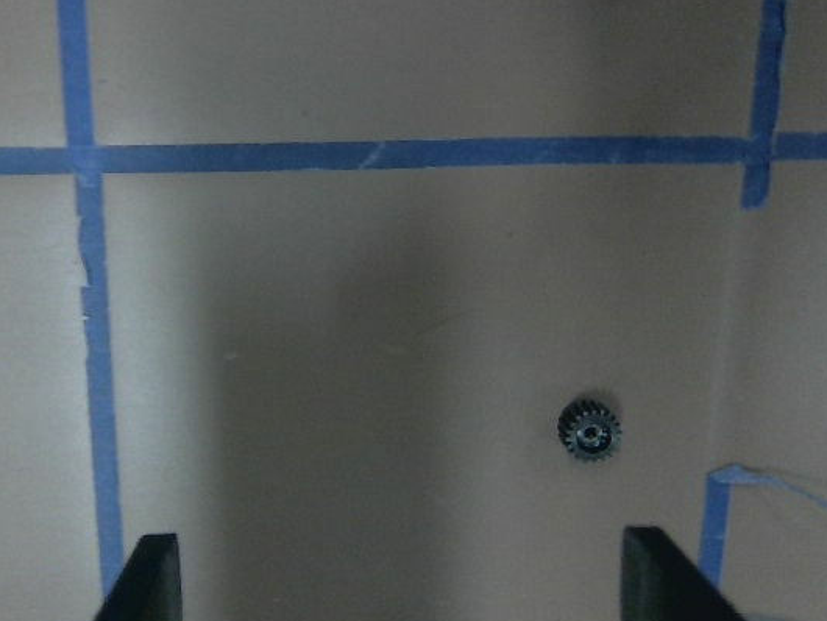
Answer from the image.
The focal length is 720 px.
**With respect to the gripper, is the small black bearing gear located on the left or on the right?**
right

**Depth of the small black bearing gear from the viewer, in centimetres? Roughly is fine. Say it as you would aloud.**
twenty-eight centimetres

